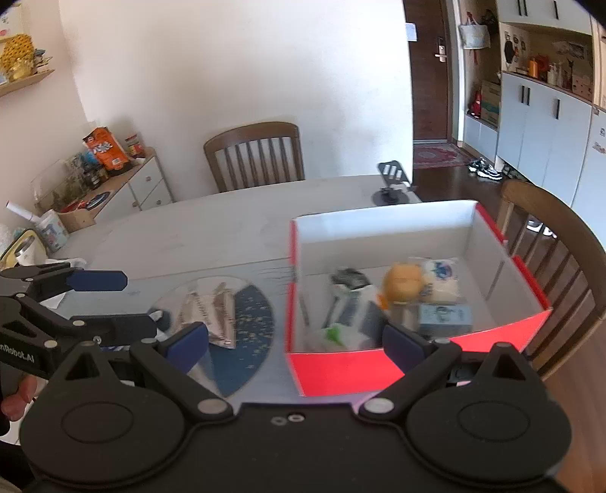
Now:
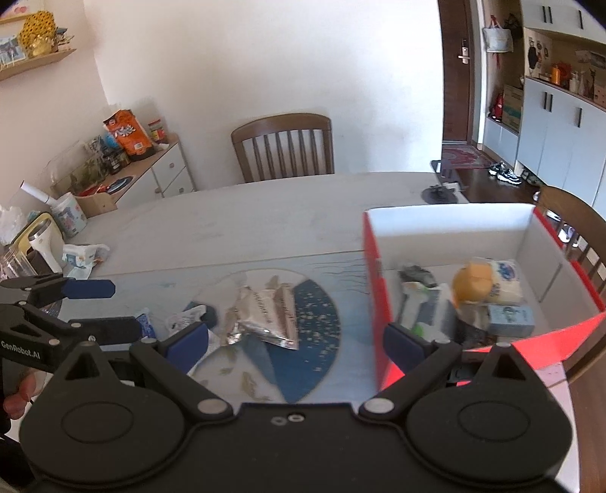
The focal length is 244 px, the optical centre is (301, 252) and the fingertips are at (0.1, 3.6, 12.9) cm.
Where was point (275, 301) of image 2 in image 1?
[215, 305]
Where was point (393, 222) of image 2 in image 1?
[323, 228]
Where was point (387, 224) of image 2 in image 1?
[315, 230]
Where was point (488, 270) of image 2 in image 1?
[416, 271]
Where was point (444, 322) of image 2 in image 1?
[364, 322]
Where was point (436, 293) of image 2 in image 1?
[356, 295]
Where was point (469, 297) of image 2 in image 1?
[396, 298]
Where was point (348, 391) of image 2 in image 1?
[274, 386]
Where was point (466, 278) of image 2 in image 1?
[391, 280]
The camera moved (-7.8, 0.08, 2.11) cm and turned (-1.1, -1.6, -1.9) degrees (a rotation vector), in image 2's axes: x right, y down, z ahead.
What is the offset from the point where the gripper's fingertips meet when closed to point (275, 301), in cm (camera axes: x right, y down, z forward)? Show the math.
In image 1: (215, 305)
Lens distortion: too large to triangulate
Depth ~ 31.9 cm
Right of the camera = (x - centre x) * depth / focal length = (275 - 301) * 31.9 / 244 = -3.4 cm
Down from the camera = (y - centre y) * depth / focal length = (301 - 252) * 31.9 / 244 = 6.4 cm
From the fingertips = (right, down, depth) - fingertips = (-3.4, 6.4, 31.9) - (0.1, 3.6, 12.9) = (-3.5, 2.8, 19.0) cm
Between the fingers? no
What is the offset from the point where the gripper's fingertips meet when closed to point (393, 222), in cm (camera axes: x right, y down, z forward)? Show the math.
In image 1: (323, 228)
Lens distortion: too large to triangulate
Depth ~ 27.9 cm
Right of the camera ~ 11.0 cm
Down from the camera ~ -3.6 cm
From the fingertips = (right, down, depth) - fingertips = (11.0, -3.6, 27.9) - (0.1, 3.6, 12.9) = (10.9, -7.2, 15.0) cm
Between the fingers? no
